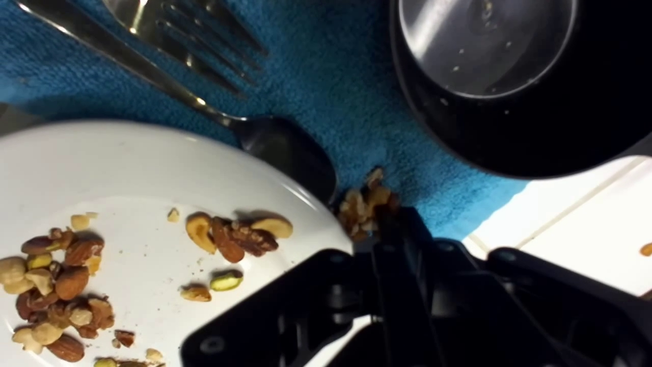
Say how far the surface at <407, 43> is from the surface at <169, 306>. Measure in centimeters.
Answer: 17 centimeters
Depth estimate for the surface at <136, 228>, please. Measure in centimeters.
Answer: 17 centimeters
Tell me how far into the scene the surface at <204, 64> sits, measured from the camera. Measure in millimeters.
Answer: 142 millimeters
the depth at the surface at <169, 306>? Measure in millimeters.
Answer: 193 millimeters
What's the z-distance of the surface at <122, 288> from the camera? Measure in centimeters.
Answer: 18 centimeters
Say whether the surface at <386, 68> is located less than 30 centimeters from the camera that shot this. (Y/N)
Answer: Y
